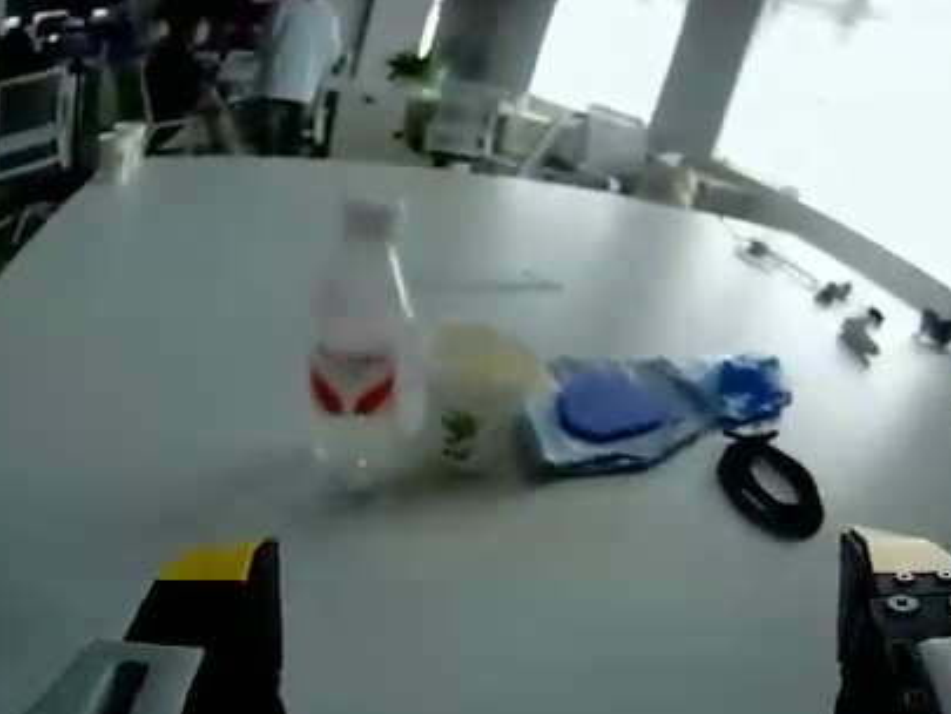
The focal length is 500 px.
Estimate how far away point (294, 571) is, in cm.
22.1
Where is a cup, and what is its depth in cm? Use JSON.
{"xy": [484, 374], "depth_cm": 30.3}
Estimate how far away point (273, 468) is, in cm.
27.7
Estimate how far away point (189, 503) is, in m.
0.23
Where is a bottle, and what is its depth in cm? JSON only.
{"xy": [365, 318], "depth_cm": 23.3}
